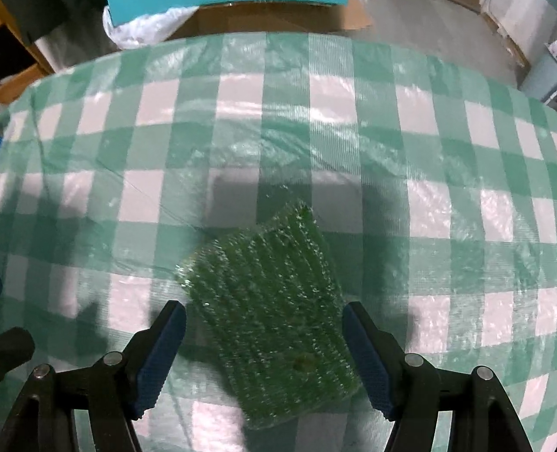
**how far between the point at (x=147, y=229) and the point at (x=231, y=306)
[inches] Tell me briefly.**
Roughly 2.7 in.

**From this vantage point, how far off is the point at (x=219, y=106)? [inches] Tell me briefly.**
6.3 in, roughly.

**I need to know: is the point at (x=147, y=229) nearer the camera than the point at (x=228, y=14) is? Reply YES or NO.**
YES.

**Find the depth of the point at (x=271, y=240). [inches] Tell me briefly.**
Estimated at 5.7 in.

**Estimate the true distance between the point at (x=353, y=170) and the point at (x=271, y=240). [inches] Answer in a sentence.**
I'd say 2.5 in.

**how far away is the point at (x=285, y=37) from the camera in this shot
[inches] Tell me briefly.**
Depth: 6.1 in.

**Could you work out the distance between the point at (x=285, y=37) and the point at (x=219, y=106)? [inches] Tell me briefly.**
approx 2.8 in

**Determine whether the point at (x=231, y=306) is positioned at a distance of less than 10 in from the camera. Reply YES or NO.**
YES.

